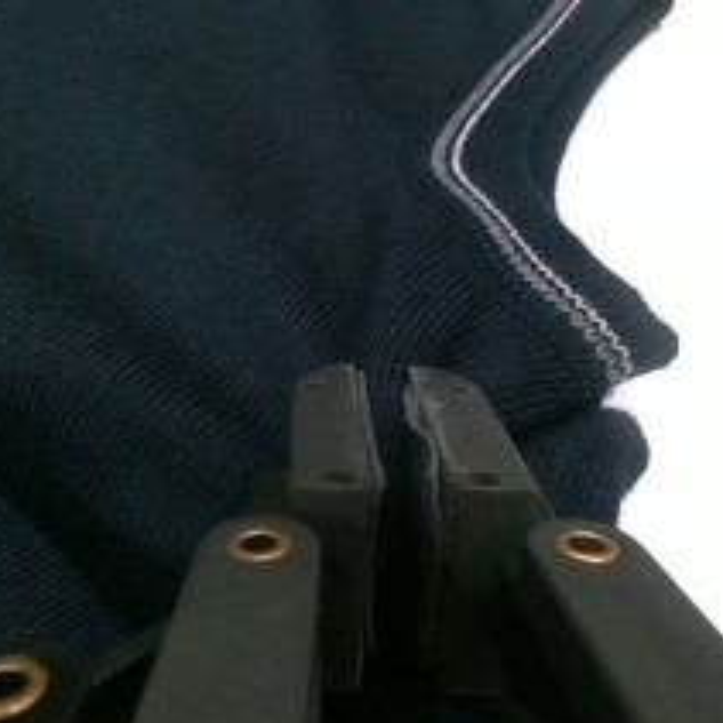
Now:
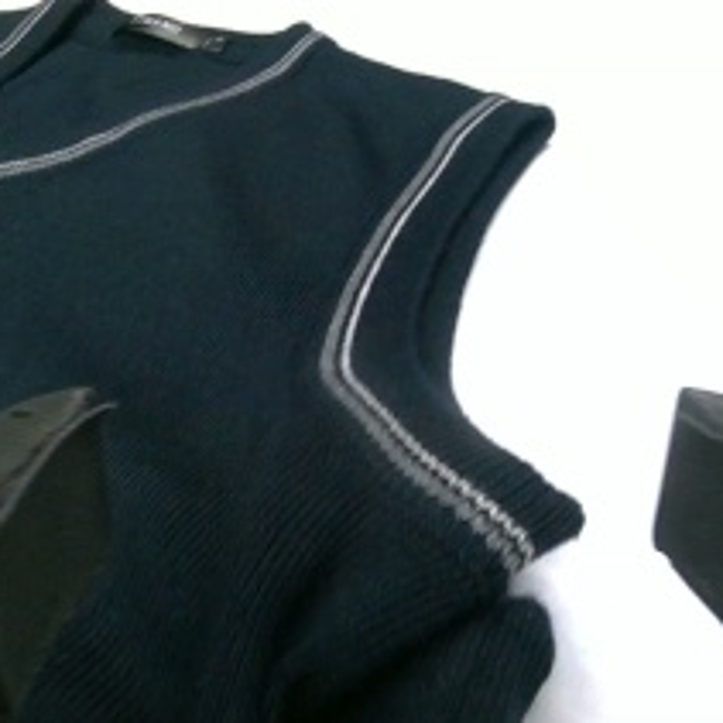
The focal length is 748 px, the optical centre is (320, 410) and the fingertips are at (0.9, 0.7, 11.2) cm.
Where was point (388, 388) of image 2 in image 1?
[504, 198]
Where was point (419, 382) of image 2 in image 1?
[533, 195]
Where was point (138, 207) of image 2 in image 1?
[244, 19]
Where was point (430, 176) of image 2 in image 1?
[544, 33]
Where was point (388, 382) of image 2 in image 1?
[503, 192]
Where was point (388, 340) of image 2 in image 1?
[500, 154]
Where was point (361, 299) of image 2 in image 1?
[470, 124]
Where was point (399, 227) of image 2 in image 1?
[510, 75]
